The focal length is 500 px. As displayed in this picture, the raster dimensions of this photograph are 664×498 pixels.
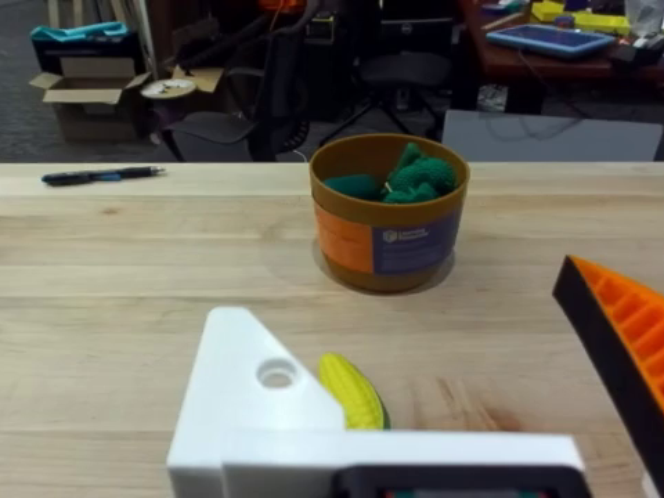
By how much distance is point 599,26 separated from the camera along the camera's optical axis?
157.0cm

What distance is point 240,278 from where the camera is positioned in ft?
1.54

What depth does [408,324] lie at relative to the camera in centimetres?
42.0

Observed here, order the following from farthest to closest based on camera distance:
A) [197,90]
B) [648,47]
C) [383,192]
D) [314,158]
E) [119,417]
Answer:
[197,90]
[648,47]
[383,192]
[314,158]
[119,417]

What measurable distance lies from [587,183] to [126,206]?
0.55 meters

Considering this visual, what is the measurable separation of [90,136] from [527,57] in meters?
2.52

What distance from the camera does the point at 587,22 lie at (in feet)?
5.25

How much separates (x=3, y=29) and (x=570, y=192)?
6041mm

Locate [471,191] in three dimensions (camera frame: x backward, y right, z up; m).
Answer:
(-0.607, 0.167, 0.069)

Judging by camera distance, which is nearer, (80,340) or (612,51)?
(80,340)

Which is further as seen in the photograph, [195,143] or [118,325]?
[195,143]

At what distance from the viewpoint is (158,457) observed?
321 mm

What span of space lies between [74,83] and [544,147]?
2744 mm

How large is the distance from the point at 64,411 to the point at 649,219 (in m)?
0.59

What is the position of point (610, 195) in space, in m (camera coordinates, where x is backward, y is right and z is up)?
(-0.597, 0.328, 0.062)

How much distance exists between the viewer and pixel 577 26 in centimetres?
159.7

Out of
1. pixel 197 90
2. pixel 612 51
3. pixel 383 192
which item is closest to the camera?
pixel 383 192

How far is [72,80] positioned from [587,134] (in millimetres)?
2856

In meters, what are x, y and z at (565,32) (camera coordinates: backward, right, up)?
(-1.516, 0.695, 0.645)

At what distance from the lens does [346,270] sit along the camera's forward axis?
44.5 cm

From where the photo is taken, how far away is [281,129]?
155.0 cm

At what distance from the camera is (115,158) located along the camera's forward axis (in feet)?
8.85

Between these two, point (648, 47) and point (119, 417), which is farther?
point (648, 47)
